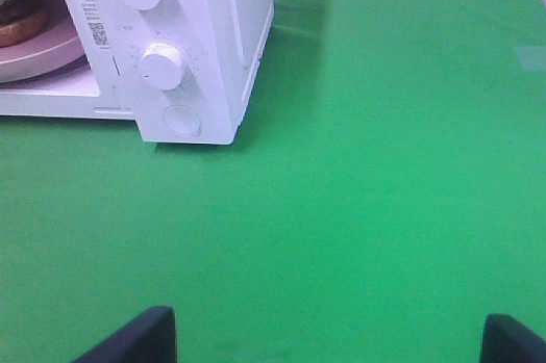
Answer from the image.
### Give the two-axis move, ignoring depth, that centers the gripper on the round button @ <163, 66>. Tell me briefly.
The move is 13.6 cm left and 2.9 cm up.

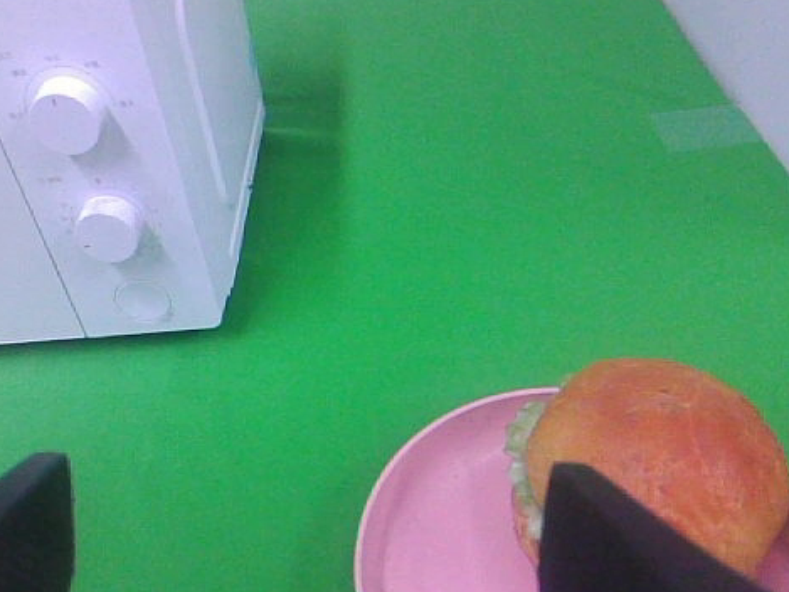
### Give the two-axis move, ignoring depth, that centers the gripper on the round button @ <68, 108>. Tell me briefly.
The move is 11.6 cm left and 1.0 cm up.

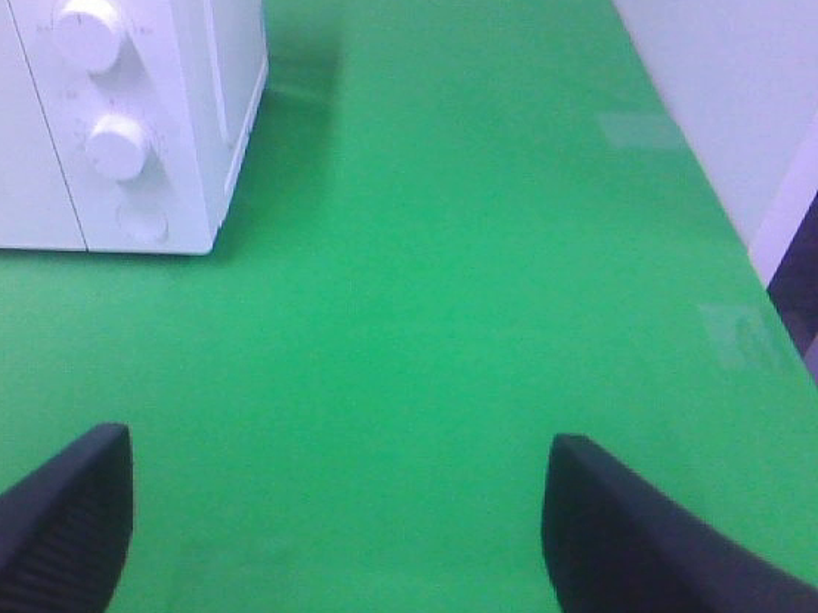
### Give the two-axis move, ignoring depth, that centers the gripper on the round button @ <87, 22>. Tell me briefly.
The move is 13.4 cm left and 6.3 cm up.

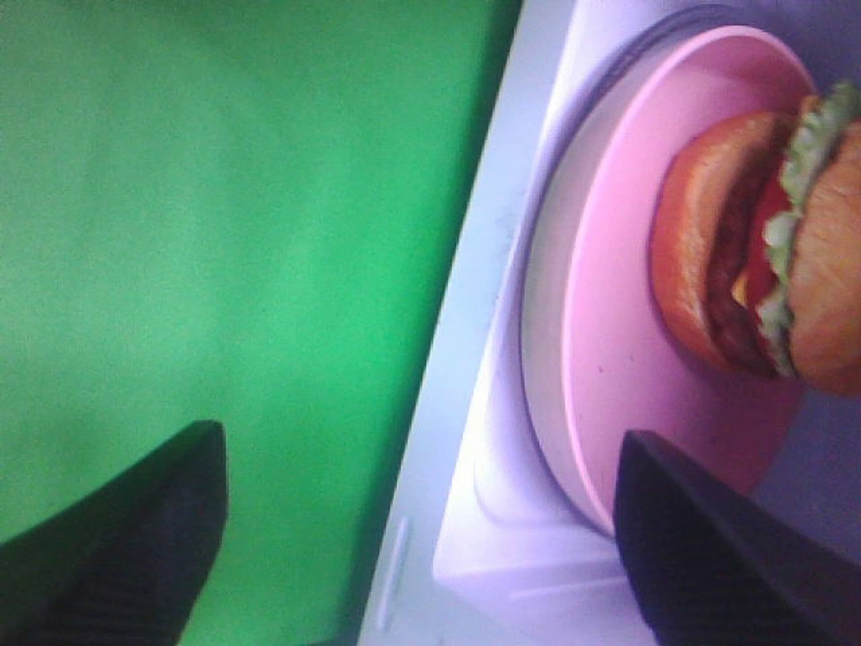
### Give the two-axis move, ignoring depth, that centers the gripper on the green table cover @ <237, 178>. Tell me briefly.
The move is 5.8 cm left and 3.2 cm up.

